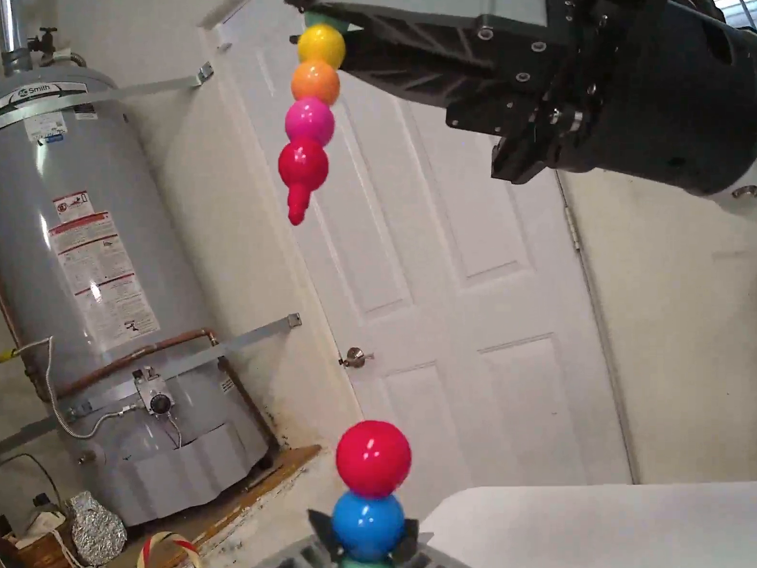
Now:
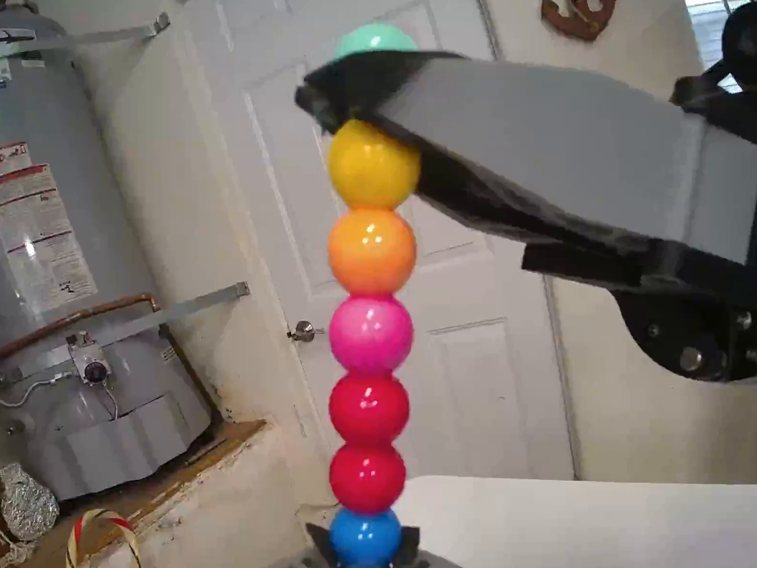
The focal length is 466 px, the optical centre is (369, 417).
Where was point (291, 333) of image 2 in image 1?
[342, 360]
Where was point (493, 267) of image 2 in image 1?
[536, 284]
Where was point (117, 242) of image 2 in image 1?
[176, 282]
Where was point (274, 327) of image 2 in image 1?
[326, 354]
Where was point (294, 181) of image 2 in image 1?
[340, 215]
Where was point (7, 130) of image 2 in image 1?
[67, 180]
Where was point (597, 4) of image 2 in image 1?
hidden
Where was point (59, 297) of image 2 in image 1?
[125, 335]
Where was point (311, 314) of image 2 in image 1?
[361, 340]
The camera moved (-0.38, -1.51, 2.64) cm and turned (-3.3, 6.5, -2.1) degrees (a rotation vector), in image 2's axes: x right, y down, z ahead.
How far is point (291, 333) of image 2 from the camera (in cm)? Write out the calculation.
Match in image 1: (342, 360)
Lens distortion: small
Corrected for the turn = (342, 360) rotated by (3.3, -6.5, 2.1) degrees = (291, 330)
Disparity in y = 330 - 333 = -3 px, too small to triangulate
Depth by eye: about 149.5 cm
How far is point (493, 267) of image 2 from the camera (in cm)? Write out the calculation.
Match in image 1: (536, 284)
Lens distortion: small
Corrected for the turn = (536, 284) rotated by (3.3, -6.5, 2.1) degrees = (486, 265)
Disparity in x = 486 - 493 = -7 px, too small to triangulate
Depth by eye: about 116.9 cm
